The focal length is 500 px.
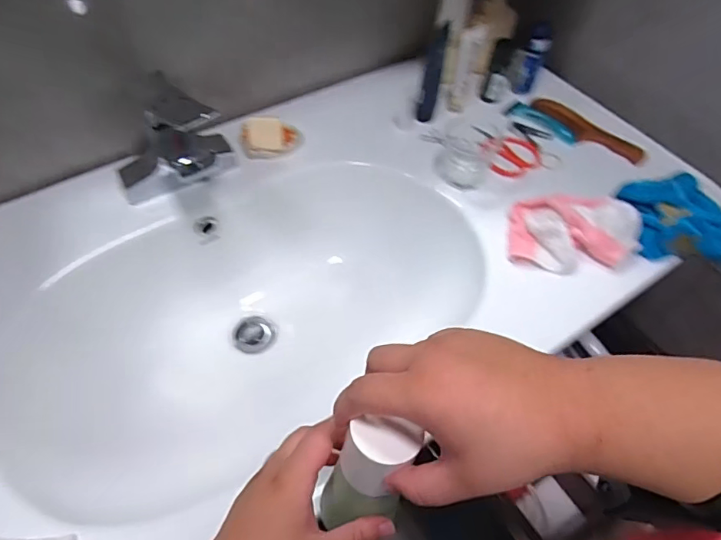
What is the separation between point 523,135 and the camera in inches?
28.45

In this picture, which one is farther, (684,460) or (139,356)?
(139,356)

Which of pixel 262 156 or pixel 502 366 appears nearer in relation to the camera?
pixel 502 366

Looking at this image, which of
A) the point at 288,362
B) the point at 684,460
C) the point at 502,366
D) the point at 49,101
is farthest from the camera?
the point at 288,362

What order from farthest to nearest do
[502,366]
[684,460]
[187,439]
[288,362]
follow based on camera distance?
1. [288,362]
2. [187,439]
3. [502,366]
4. [684,460]

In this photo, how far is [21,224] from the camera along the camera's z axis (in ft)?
1.955

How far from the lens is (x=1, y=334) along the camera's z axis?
525 mm

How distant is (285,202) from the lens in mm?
689

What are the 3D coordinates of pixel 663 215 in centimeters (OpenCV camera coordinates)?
(35.9, -6.5, 59.1)

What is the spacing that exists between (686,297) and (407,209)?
0.486 m

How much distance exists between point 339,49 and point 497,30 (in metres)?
0.238

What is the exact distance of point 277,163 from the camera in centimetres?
67.1

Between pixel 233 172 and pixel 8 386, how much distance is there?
1.131ft

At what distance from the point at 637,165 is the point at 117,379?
29.21 inches

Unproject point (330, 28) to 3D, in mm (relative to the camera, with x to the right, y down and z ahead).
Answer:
(-45, -363, 747)

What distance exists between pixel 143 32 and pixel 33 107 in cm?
16.0

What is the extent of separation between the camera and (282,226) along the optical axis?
2.300ft

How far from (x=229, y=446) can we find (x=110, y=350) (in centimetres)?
21.0

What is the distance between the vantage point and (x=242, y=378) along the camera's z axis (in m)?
0.713

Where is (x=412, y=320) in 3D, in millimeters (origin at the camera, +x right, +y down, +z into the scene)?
(77, 74, 732)

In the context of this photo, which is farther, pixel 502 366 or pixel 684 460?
pixel 502 366

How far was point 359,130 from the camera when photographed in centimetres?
71.2

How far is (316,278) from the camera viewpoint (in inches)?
28.78
